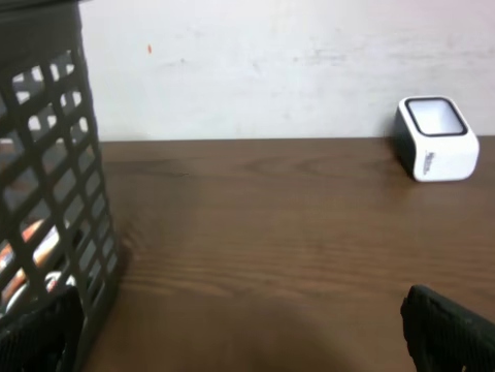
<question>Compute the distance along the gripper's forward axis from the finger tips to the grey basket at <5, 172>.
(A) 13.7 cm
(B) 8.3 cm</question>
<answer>B</answer>
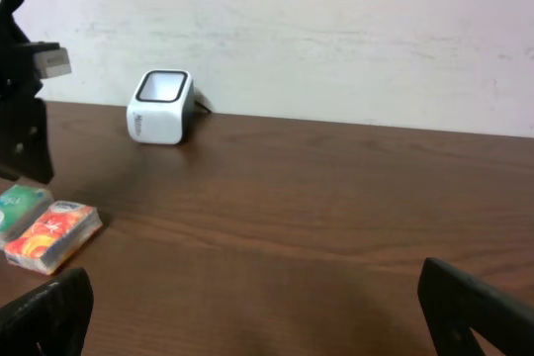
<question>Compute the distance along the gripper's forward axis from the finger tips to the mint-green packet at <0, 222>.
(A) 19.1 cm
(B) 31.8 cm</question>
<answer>A</answer>
